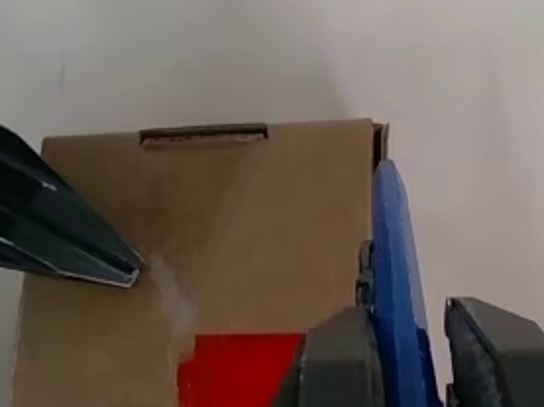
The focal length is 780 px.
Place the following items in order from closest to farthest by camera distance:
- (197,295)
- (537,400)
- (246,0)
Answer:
1. (537,400)
2. (197,295)
3. (246,0)

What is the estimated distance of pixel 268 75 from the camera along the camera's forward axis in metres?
0.272

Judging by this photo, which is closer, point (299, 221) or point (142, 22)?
point (299, 221)

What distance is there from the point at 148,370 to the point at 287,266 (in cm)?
4.0

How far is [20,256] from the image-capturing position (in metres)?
0.181

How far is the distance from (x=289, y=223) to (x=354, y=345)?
11.0 cm

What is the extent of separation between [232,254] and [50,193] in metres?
0.043

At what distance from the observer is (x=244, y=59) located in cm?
27.7

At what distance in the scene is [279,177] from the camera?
0.631 feet

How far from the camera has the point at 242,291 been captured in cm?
18.3

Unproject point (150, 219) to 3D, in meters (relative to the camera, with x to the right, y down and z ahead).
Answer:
(-0.030, 0.004, 0.196)

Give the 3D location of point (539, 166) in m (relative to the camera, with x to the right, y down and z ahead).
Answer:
(0.083, -0.012, 0.236)

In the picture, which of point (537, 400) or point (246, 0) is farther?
point (246, 0)

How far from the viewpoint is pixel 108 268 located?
0.605 ft

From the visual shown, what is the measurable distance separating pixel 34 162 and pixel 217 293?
2.02 inches

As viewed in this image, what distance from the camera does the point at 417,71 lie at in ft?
0.851

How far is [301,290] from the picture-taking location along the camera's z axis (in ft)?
0.589

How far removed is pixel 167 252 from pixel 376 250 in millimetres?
95

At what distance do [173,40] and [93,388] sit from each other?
0.145 meters

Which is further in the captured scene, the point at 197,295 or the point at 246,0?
the point at 246,0

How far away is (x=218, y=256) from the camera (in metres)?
0.188

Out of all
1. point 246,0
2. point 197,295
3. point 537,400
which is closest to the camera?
point 537,400

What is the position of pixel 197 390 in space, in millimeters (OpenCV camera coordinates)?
(-17, 42, 176)
